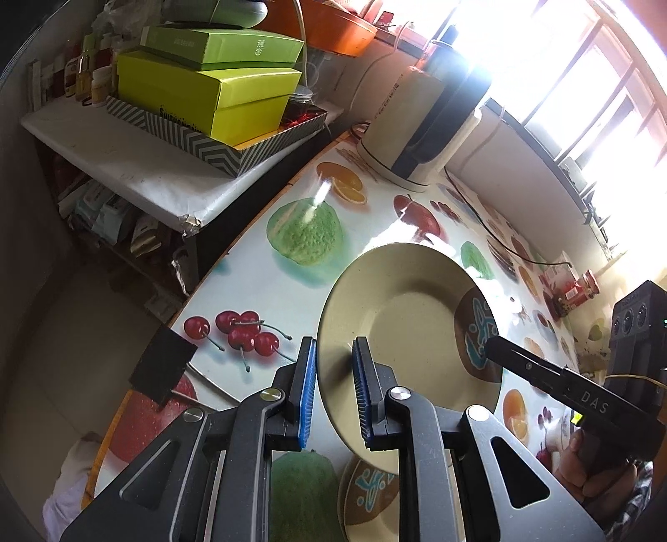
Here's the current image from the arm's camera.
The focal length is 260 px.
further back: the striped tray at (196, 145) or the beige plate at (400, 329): The striped tray.
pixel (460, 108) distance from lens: 21.2 cm.
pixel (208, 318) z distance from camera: 16.7 cm.
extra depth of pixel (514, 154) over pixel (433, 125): 20.3 cm.
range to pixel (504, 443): 4.9 cm.
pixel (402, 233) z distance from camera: 30.7 cm.
